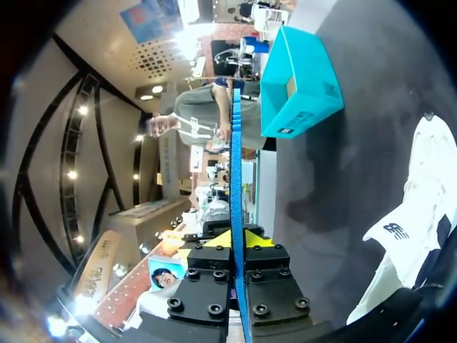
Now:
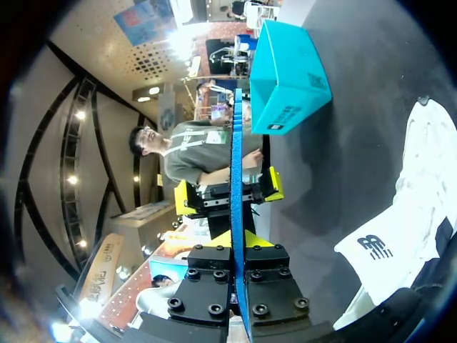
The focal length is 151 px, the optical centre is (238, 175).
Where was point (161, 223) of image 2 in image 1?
[159, 222]
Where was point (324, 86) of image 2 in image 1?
[337, 95]
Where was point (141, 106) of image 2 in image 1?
[143, 104]
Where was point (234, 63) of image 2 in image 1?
[239, 65]
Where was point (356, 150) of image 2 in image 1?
[365, 155]
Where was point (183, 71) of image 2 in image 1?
[187, 70]
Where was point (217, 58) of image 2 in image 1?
[222, 60]
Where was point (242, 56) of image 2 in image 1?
[247, 58]
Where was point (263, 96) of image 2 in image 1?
[273, 100]
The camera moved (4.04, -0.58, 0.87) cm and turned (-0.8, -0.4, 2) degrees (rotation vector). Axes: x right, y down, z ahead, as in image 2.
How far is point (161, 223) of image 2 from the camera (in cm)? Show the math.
Same point in image 1: (159, 222)
Lens distortion: too large to triangulate
Estimated depth ≈ 533.4 cm
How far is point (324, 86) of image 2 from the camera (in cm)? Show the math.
Same point in image 1: (337, 95)
Lens distortion: too large to triangulate
Estimated depth ≈ 26.5 cm
